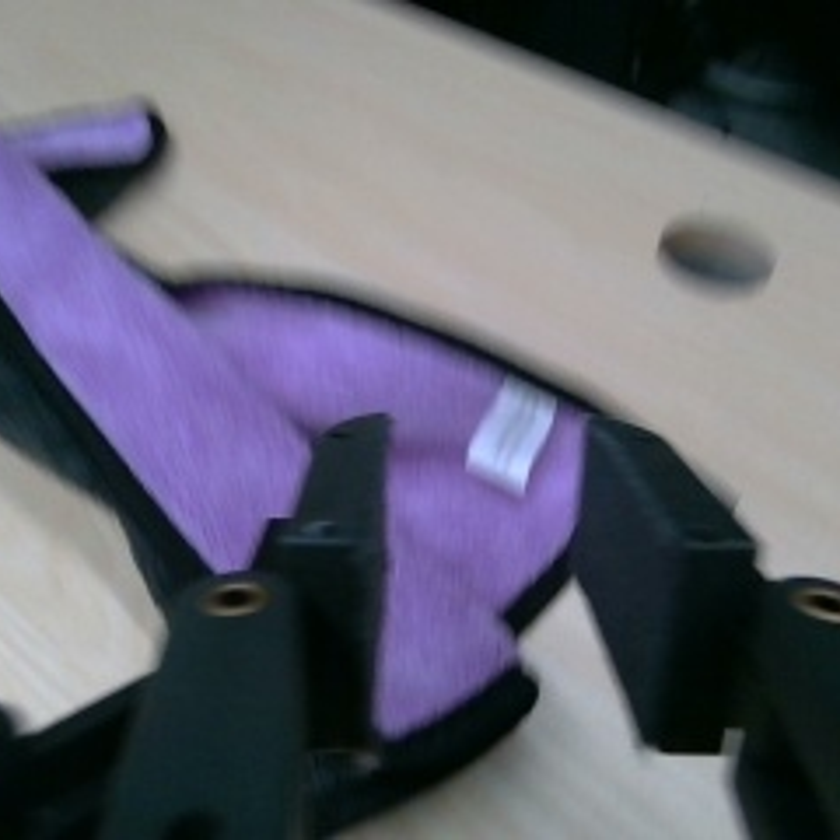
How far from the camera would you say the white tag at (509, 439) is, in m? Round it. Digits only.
0.25
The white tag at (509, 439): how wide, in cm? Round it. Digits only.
2
